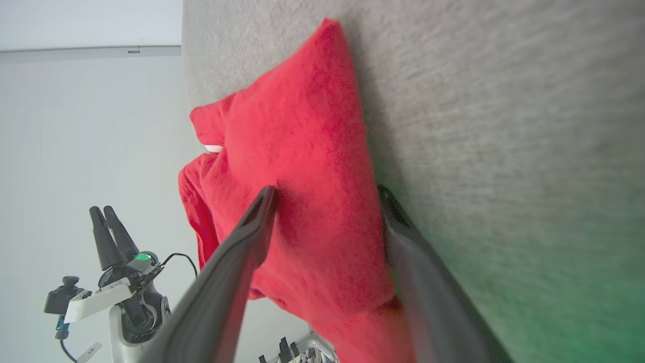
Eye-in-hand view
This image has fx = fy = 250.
**Work out whether pixel (434, 282) or pixel (74, 139) is the more distant one.**
pixel (74, 139)

**Work out whether pixel (494, 351) or pixel (369, 136) is the more distant one.**
pixel (369, 136)

**Tell me how far it is between pixel (434, 282) and pixel (164, 339). Answer in millimeters. Number only.**
67

**Between pixel (74, 139) and pixel (494, 351), what's the distance? Answer in millimeters. Number only.**
1040

